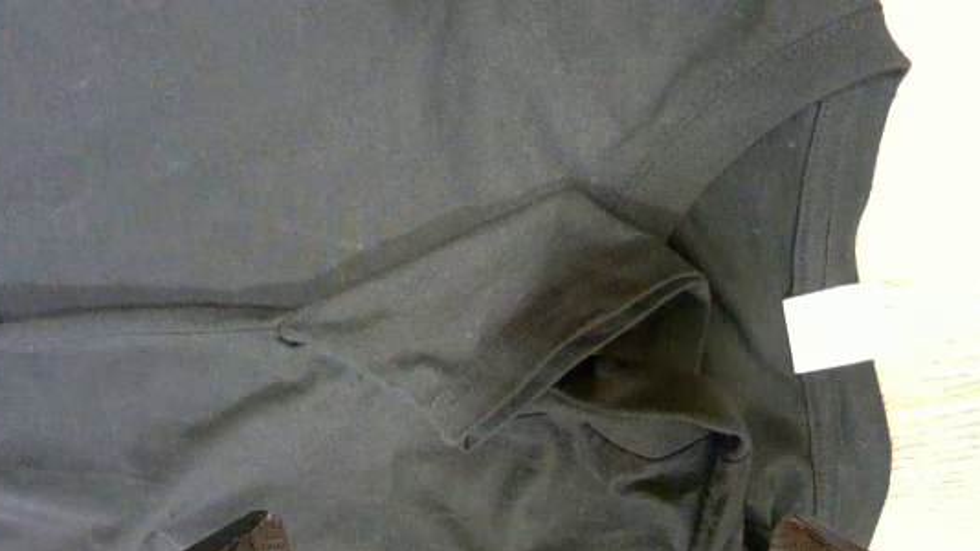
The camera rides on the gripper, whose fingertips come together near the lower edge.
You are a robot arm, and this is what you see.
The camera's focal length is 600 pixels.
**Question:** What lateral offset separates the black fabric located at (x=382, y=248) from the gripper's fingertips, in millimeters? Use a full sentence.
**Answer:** Taken left-right from the claw, the black fabric located at (x=382, y=248) is located 58 mm to the left.

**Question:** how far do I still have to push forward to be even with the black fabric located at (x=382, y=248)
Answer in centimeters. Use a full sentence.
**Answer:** The forward distance from the fingertips along the approach axis to the black fabric located at (x=382, y=248) is 15.6 cm.

